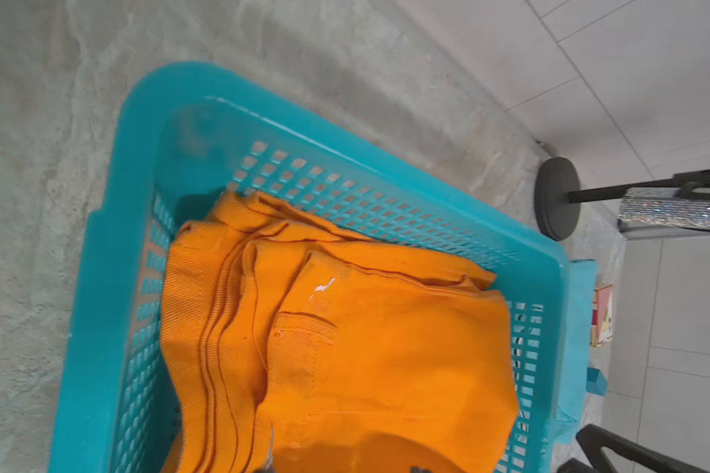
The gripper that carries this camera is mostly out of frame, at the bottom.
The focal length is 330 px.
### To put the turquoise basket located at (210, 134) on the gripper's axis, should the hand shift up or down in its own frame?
up

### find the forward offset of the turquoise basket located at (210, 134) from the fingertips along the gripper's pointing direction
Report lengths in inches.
3.8

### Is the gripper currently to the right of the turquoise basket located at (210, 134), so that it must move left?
Yep.

